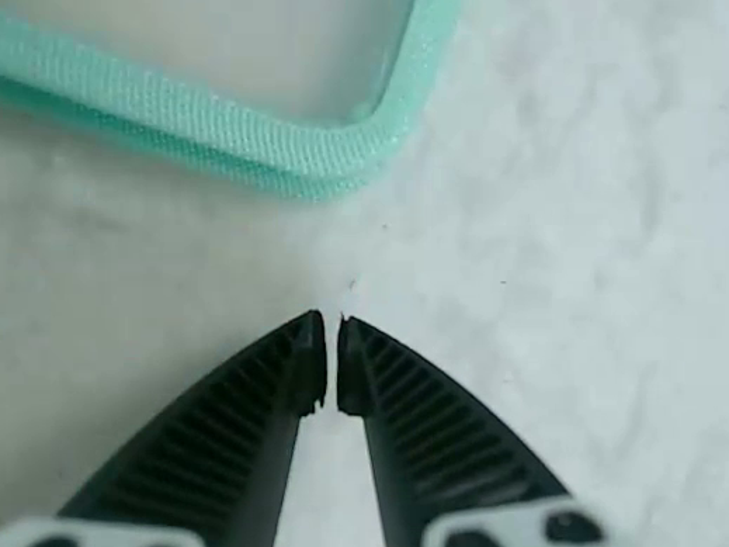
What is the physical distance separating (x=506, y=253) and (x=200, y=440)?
108 mm

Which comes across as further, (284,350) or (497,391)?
(497,391)

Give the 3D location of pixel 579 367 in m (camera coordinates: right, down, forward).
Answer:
(0.063, 0.027, 0.184)

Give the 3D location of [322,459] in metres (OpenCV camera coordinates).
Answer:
(-0.011, 0.047, 0.161)

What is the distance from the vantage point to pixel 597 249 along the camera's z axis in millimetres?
186

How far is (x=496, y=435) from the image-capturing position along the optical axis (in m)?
0.102

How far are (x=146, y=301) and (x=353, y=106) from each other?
7.1 centimetres

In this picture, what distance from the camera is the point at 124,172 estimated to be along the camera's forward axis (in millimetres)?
158

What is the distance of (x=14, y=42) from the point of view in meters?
0.141

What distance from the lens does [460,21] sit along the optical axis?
18.0cm

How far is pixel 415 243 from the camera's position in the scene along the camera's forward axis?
173mm

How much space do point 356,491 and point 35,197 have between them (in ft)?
0.350

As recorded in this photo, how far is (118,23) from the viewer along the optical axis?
0.508ft

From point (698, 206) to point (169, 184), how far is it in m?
0.156

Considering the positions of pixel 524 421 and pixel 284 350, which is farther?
pixel 524 421

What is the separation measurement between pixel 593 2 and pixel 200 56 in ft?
0.383

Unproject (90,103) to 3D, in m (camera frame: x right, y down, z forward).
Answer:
(-0.061, -0.038, 0.142)

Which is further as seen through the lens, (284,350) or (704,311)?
(704,311)

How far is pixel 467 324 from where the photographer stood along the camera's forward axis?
0.578ft

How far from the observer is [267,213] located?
16.3 centimetres

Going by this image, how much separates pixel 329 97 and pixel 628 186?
0.310 feet
